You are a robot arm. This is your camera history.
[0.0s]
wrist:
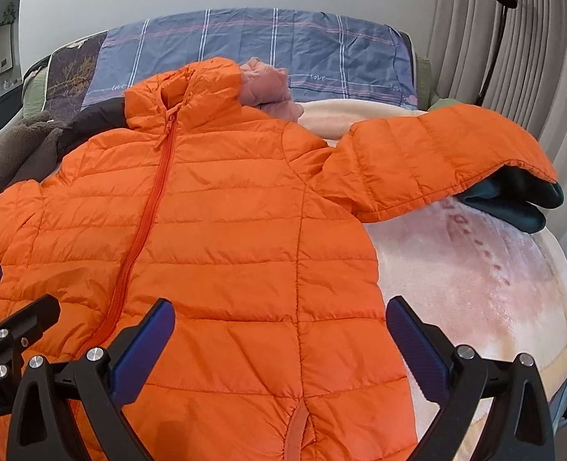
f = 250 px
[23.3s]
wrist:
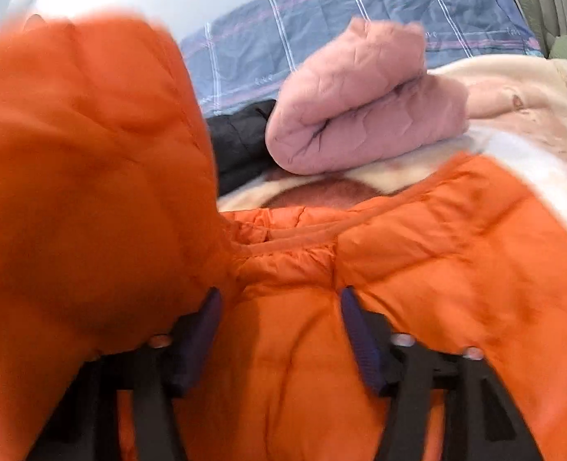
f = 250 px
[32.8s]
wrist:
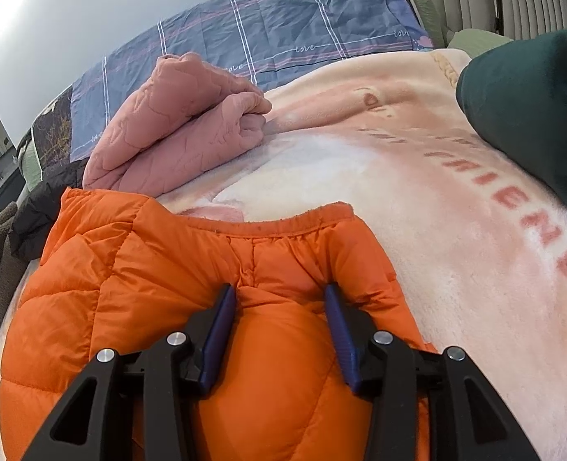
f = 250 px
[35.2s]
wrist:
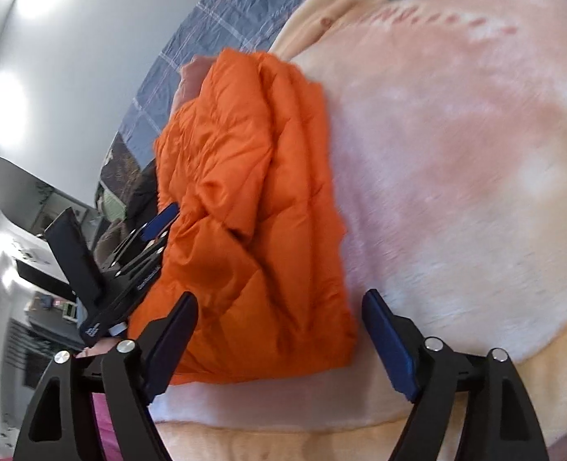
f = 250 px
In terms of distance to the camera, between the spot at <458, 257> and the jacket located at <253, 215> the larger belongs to the jacket located at <253, 215>.
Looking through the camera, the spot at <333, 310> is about eleven centimetres away.
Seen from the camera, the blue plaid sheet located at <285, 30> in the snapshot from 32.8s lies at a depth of sixty-nine centimetres.
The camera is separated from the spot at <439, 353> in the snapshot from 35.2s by six centimetres.
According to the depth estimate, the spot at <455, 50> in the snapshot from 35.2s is ten centimetres from the camera.
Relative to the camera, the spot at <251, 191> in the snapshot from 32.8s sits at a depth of twenty-two centimetres.
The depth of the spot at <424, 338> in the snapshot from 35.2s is seven centimetres.
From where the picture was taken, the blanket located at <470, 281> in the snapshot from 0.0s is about twenty-three centimetres away.
